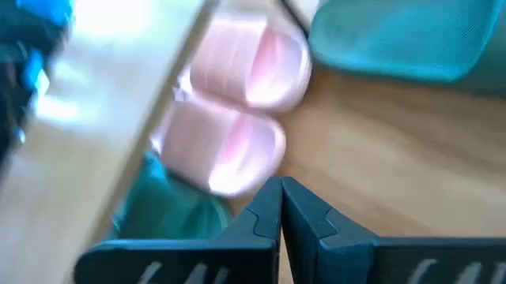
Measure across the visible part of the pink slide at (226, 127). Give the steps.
Actual span: about 19.5 cm
Endpoints: (199, 186), (275, 25)
Apparent span = sqrt((275 - 199)^2 + (186 - 25)^2) = 178 px
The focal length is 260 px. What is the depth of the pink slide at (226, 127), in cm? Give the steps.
Distance = focal length * actual span / apparent span = 260 * 19.5 / 178 = 28.5 cm
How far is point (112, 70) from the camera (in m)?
0.198
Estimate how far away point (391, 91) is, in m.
0.231
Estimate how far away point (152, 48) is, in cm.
17.7
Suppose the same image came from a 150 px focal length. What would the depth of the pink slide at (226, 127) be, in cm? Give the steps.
Distance = focal length * actual span / apparent span = 150 * 19.5 / 178 = 16.4 cm
